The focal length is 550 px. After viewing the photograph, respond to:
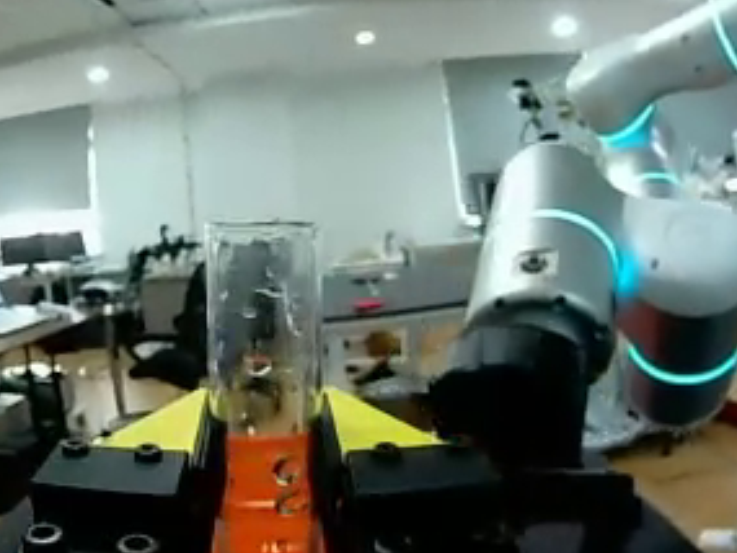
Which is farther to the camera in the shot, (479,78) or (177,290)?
(479,78)

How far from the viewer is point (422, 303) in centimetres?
188.7

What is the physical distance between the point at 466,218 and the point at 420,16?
6.951 ft

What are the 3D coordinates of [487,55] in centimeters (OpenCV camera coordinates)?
(128.0, -217.9, 519.8)

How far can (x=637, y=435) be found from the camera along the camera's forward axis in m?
2.067

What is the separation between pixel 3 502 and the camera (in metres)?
1.756

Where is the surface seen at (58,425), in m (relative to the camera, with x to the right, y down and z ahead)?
(-1.470, 0.792, 2.333)

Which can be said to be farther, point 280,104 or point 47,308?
point 280,104

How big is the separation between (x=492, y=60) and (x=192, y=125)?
3143mm

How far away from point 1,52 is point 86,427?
297.6 cm

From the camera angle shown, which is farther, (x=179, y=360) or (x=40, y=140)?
(x=40, y=140)

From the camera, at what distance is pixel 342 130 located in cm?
519.1

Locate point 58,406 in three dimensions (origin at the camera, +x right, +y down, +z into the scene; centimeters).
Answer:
(-144.0, 68.3, 229.2)

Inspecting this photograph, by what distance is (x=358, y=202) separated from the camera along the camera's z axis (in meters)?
5.274

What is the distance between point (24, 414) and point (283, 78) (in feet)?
13.061

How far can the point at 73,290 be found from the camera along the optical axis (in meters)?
4.733

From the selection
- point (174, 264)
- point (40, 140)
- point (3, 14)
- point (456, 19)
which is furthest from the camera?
point (40, 140)

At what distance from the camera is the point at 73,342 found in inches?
170.08

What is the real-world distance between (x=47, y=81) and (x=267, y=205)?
2392mm

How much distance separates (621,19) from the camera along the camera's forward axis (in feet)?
13.910

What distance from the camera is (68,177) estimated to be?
4.991 meters

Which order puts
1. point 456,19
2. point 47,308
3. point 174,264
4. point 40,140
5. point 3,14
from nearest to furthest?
1. point 47,308
2. point 3,14
3. point 456,19
4. point 174,264
5. point 40,140

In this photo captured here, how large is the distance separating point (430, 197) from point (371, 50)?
5.054 feet
